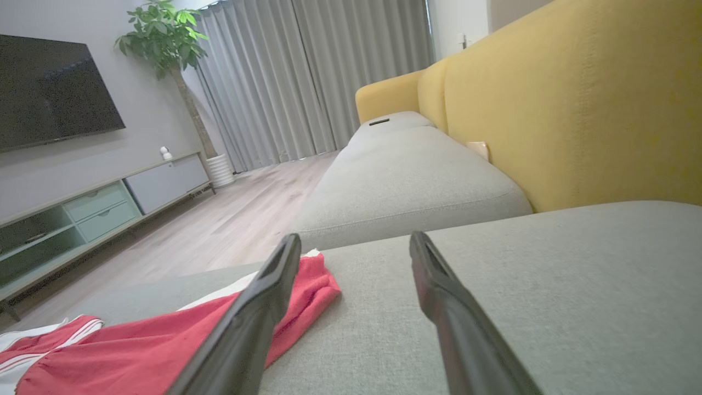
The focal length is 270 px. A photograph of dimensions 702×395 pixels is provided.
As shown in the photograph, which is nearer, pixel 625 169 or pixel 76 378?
pixel 76 378

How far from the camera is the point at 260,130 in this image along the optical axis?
3800mm

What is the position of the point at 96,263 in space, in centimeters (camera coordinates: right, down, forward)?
(-182.9, 31.2, 187.1)

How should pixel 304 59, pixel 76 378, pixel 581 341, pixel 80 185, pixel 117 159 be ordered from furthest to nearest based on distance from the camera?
1. pixel 304 59
2. pixel 117 159
3. pixel 80 185
4. pixel 76 378
5. pixel 581 341

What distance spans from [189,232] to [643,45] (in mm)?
2320

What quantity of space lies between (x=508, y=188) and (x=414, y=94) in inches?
89.87

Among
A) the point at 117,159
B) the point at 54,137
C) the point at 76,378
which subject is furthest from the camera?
the point at 117,159

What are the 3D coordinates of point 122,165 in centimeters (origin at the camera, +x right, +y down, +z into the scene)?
(-209.5, -49.0, 241.1)

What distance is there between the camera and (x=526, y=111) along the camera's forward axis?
0.560 m

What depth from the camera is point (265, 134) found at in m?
3.819

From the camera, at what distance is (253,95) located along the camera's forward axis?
3.614 m

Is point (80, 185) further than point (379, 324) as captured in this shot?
Yes

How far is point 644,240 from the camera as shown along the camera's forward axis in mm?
279

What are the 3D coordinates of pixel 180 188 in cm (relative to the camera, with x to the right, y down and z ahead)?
(-163.6, -29.7, 255.4)

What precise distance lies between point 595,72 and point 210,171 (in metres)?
3.359

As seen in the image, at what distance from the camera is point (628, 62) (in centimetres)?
37.2

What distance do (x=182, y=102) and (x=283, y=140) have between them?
1.281 metres

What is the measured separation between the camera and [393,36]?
3.162 metres

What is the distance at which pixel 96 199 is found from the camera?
6.022ft

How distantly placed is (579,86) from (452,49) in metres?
2.299

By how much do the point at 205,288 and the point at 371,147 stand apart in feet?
3.000

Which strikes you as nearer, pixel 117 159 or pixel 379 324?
pixel 379 324

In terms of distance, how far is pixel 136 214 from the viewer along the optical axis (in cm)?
210.3
